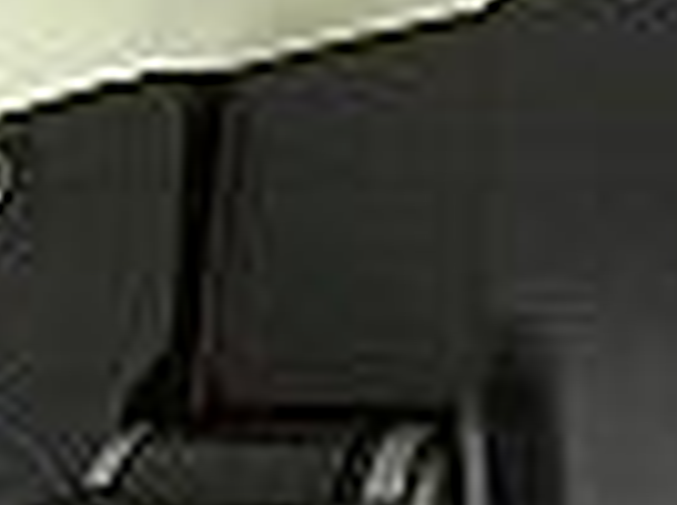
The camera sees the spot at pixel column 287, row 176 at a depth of 592 mm.
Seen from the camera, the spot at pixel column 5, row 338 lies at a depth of 616 mm.
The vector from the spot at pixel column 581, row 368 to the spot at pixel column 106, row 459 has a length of 235 mm.
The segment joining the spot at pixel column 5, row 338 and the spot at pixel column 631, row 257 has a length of 409 mm.
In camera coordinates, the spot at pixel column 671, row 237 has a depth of 447 mm.
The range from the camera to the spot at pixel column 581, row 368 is 444 mm.
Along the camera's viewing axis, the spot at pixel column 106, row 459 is 450 mm out.
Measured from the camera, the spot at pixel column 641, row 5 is 471 mm away.
